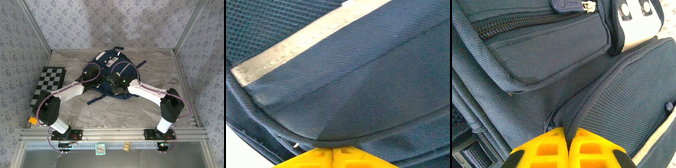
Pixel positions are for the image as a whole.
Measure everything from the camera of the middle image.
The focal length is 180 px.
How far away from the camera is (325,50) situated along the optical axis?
71 mm

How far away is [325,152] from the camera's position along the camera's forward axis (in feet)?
0.265

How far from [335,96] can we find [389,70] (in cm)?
2.5

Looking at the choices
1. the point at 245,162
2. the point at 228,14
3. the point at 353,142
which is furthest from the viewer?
the point at 245,162

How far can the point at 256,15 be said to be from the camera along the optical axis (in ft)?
0.217

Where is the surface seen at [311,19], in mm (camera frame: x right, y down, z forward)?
(-10, -24, 68)

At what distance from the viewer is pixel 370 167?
7.0cm

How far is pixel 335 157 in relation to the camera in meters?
0.075

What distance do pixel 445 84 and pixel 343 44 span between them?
4.9 cm

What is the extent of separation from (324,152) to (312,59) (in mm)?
41

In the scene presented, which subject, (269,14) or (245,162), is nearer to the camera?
(269,14)

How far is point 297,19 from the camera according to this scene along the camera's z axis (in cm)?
6.7

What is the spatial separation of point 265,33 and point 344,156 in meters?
0.058

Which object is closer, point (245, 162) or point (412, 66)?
point (412, 66)

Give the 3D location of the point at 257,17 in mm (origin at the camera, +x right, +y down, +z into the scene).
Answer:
(-30, -25, 66)

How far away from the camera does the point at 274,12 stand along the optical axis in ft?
0.217

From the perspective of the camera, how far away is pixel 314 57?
2.80 inches
